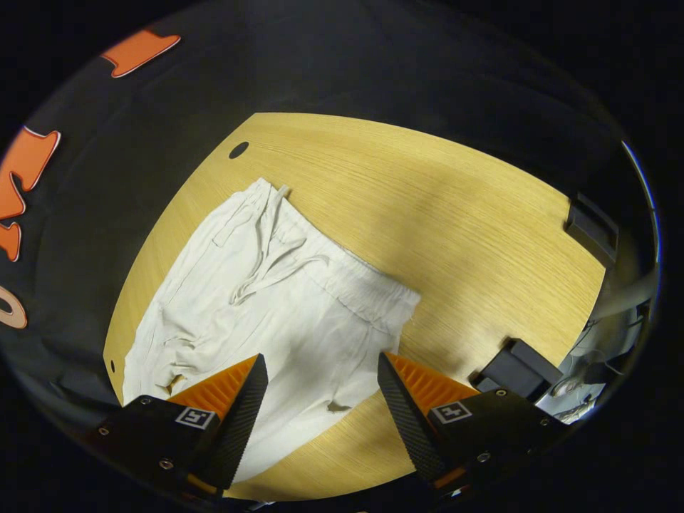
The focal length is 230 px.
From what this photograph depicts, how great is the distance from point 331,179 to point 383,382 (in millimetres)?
237

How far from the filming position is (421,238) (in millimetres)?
187

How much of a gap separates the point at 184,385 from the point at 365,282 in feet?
0.96

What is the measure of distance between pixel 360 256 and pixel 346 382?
0.12 metres

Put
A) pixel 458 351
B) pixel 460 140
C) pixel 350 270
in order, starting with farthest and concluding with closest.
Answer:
pixel 460 140 → pixel 350 270 → pixel 458 351

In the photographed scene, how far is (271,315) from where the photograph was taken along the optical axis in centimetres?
19.8

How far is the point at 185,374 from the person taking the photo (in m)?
0.21

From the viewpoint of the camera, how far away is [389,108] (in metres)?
0.51

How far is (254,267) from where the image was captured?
8.95 inches

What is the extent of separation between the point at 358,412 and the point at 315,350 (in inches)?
2.82

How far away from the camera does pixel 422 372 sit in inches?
4.27

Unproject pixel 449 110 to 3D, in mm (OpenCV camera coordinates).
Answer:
(340, -494, 493)

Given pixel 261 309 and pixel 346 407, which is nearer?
pixel 346 407

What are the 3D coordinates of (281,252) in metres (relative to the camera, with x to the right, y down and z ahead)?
(-0.059, -0.005, 0.219)

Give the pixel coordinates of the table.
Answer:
(463, 214)

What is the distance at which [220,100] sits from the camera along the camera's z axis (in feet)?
1.16

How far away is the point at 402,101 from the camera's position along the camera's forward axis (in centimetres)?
48.8

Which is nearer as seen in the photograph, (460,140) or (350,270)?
(350,270)

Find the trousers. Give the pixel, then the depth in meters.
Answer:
(256,299), 0.212 meters
